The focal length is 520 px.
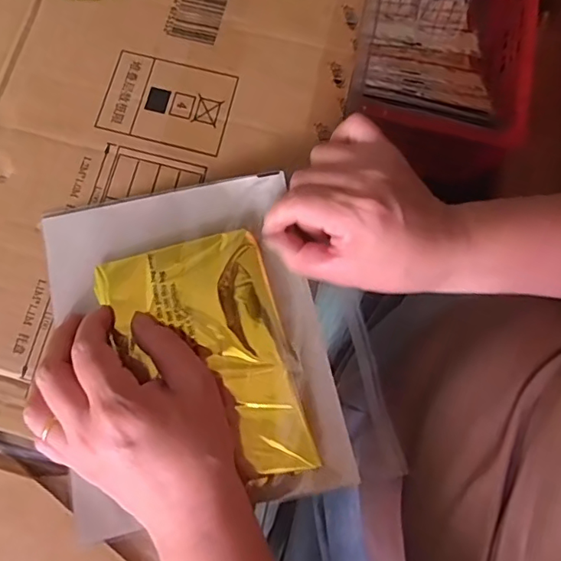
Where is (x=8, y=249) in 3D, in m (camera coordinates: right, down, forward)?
(-0.180, -0.021, 0.327)

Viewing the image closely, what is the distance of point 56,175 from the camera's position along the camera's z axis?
0.337 metres

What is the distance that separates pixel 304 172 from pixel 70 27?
0.213 metres

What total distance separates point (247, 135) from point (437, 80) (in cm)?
46.9

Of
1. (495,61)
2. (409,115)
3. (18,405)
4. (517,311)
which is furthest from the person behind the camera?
(495,61)

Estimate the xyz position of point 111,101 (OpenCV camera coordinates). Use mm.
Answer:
(-122, -130, 349)

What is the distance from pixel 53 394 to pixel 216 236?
132 mm

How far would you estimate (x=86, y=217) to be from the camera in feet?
1.096

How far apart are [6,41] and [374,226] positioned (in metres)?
0.300

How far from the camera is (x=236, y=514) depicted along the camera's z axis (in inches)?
11.20

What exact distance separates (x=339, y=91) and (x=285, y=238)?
4.97 inches

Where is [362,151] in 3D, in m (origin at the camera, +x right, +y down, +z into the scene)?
(0.049, -0.080, 0.315)

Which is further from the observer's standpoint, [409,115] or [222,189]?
[409,115]

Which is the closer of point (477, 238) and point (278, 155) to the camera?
point (477, 238)

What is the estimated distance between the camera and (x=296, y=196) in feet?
1.003

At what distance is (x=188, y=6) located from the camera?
0.368 m

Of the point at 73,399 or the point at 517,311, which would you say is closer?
the point at 73,399

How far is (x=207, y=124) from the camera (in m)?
0.355

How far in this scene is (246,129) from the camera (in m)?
0.359

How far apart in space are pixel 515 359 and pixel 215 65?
275mm

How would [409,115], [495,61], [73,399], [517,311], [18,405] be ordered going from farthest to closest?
[495,61] > [409,115] > [517,311] > [18,405] > [73,399]

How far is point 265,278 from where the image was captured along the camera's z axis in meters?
0.339

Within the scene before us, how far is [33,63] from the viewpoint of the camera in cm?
34.4
